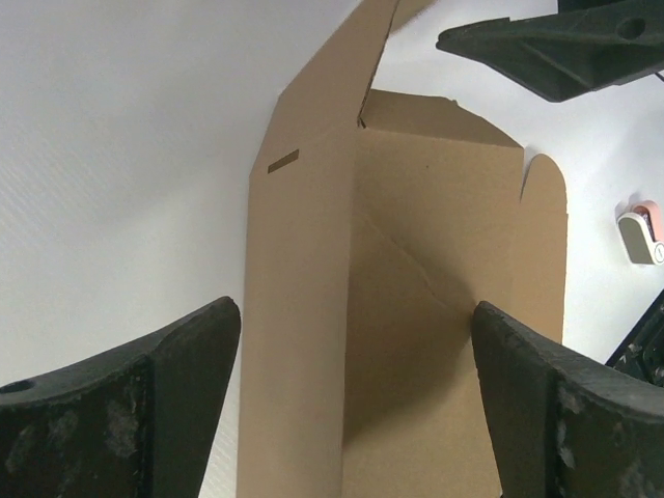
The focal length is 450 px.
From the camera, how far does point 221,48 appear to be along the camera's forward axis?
0.964ft

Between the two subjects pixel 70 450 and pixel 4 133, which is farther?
pixel 4 133

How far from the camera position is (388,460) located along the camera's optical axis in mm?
138

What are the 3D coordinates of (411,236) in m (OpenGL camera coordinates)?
(0.025, 0.004, -0.139)

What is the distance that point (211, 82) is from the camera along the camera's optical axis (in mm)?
292

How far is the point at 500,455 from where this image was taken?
0.111 metres

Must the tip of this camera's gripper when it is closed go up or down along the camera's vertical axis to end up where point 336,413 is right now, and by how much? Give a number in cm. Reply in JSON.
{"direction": "down", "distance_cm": 3.3}

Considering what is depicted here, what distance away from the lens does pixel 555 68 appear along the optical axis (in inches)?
8.32

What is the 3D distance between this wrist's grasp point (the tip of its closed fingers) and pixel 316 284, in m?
0.018

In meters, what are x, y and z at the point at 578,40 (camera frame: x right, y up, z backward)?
(0.103, 0.087, -0.179)

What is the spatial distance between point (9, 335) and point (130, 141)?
126 mm

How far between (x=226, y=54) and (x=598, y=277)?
1.318 feet

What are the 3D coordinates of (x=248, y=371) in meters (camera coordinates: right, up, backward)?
(-0.051, -0.076, -0.283)

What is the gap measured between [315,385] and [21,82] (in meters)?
0.235

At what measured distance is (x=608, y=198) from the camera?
0.439 metres

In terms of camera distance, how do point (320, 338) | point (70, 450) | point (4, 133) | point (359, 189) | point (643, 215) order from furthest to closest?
point (643, 215)
point (4, 133)
point (320, 338)
point (359, 189)
point (70, 450)

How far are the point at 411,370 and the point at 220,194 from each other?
0.655 feet

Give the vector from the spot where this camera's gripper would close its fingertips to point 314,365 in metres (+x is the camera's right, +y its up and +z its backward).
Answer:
(-0.013, -0.023, -0.011)

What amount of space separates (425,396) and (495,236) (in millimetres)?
57

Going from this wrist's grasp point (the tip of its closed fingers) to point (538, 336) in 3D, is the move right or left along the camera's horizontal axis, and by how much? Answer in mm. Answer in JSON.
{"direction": "right", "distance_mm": 43}

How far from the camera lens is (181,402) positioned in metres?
0.107

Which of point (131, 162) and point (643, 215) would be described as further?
point (643, 215)

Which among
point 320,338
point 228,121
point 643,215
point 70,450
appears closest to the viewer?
point 70,450

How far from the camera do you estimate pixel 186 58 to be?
0.938 feet

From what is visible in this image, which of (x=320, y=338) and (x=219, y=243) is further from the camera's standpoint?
(x=219, y=243)

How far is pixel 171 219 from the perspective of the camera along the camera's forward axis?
28.7 centimetres

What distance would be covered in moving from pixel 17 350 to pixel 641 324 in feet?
1.845
